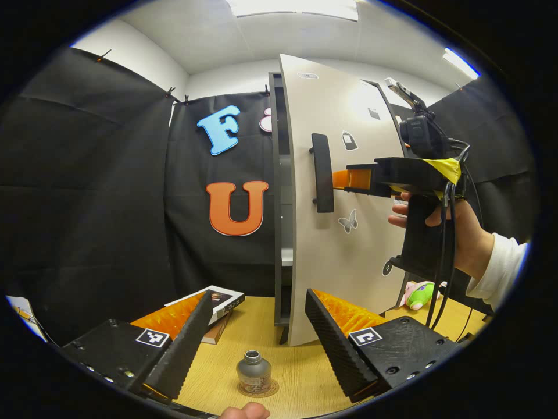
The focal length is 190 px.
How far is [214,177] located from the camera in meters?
0.871

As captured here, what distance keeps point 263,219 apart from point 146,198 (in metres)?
0.579

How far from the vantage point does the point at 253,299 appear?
2.508 feet

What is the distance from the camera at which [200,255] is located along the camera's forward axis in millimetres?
828

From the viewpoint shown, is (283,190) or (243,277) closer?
(283,190)

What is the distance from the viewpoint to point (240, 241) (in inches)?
32.51

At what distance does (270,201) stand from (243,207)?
0.428ft

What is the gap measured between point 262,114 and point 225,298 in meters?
1.058

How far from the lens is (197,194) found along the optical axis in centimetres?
85.3

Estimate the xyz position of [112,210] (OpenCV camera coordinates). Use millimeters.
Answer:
(-710, 3, 560)

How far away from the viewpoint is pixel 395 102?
1.000m

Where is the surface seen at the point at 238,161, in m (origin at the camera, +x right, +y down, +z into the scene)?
(-0.203, -0.275, 0.890)

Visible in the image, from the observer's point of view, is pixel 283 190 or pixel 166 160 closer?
pixel 283 190

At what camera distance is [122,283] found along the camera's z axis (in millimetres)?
546

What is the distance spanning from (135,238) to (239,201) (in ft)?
1.779

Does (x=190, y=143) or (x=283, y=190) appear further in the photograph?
(x=190, y=143)

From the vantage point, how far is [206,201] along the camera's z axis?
849 mm

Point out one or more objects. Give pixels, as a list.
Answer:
- wooden table (293,366)
- round coaster (272,389)
